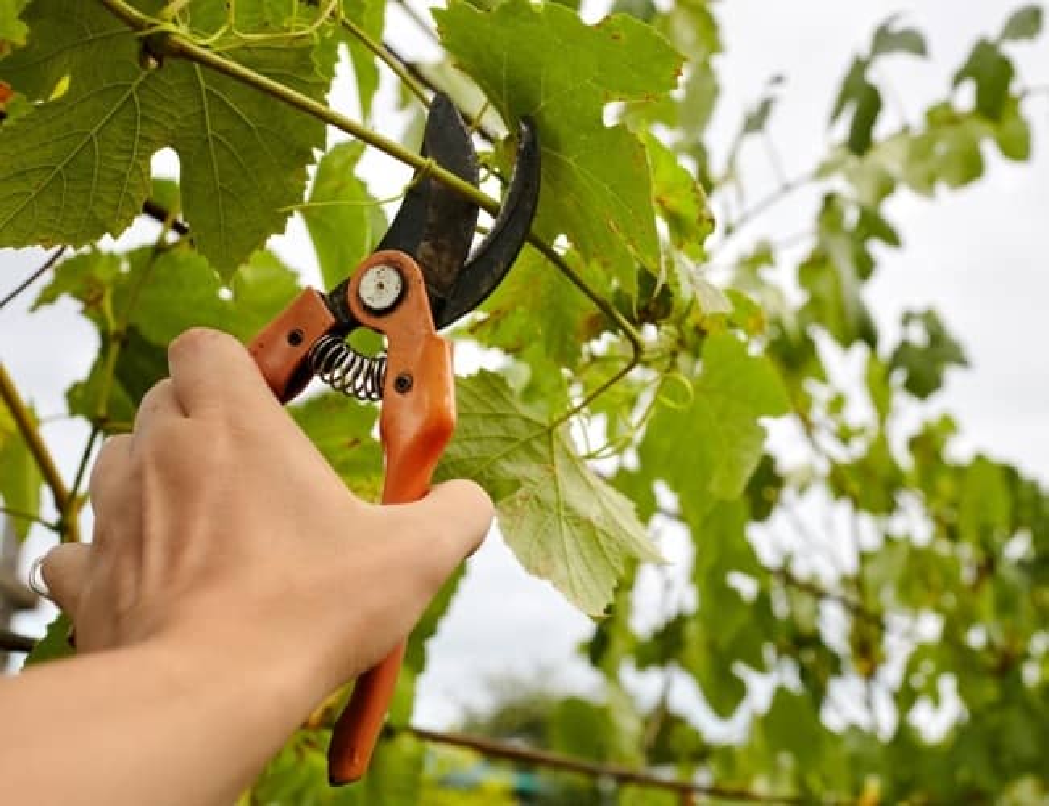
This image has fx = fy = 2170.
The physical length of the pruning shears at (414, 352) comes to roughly 19.9 centimetres.
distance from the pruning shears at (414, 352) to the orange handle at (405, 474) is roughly 4.4 centimetres
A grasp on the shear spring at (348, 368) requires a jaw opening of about 1.3 centimetres.
